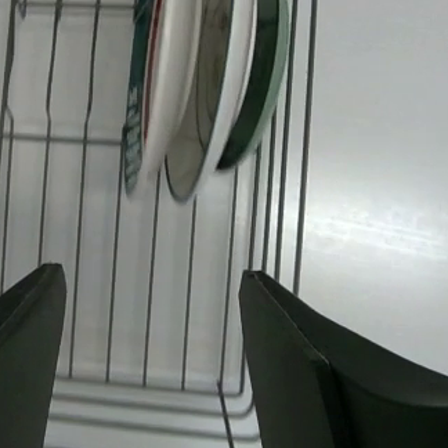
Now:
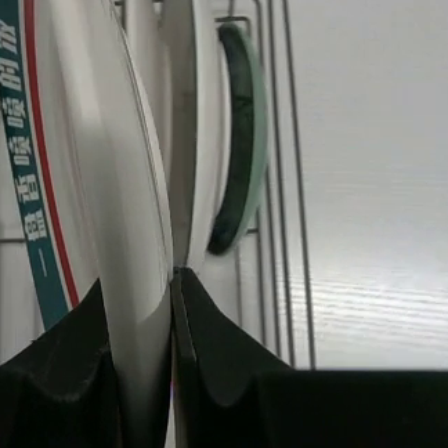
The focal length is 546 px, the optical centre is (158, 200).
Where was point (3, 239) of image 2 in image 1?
[16, 134]
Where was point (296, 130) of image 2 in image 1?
[309, 59]
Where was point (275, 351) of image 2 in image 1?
[260, 261]
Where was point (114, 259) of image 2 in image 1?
moved
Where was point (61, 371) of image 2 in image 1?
on the gripper
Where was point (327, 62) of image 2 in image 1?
out of view
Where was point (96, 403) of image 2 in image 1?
on the gripper
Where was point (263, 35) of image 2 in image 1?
out of view
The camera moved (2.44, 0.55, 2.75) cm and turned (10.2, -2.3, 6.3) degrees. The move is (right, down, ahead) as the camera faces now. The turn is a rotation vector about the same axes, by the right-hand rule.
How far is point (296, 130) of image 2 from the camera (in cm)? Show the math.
Same point in image 1: (309, 59)
Lens distortion: small
With the camera's turn undone = (309, 59) rotated by (-10.2, 2.3, -6.3) degrees = (317, 142)
Shift in x = 317 - 296 = 21 px
Pixels from centre = 317 - 158 = 159 px
Depth = (focal length * move right - pixels from centre * move ahead) / shift = (546 * 2.44 - 159 * 2.75) / 21 = (1332.24 - 437.25) / 21 = 894.99 / 21 = 42.6 cm
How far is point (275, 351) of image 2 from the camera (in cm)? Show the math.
Same point in image 1: (260, 261)
Lens distortion: small
With the camera's turn undone = (260, 261) rotated by (-10.2, 2.3, -6.3) degrees = (299, 350)
Shift in x = 299 - 275 = 24 px
Pixels from centre = 299 - 158 = 141 px
Depth = (focal length * move right - pixels from centre * move ahead) / shift = (546 * 2.44 - 141 * 2.75) / 24 = (1332.24 - 387.75) / 24 = 944.49 / 24 = 39.4 cm
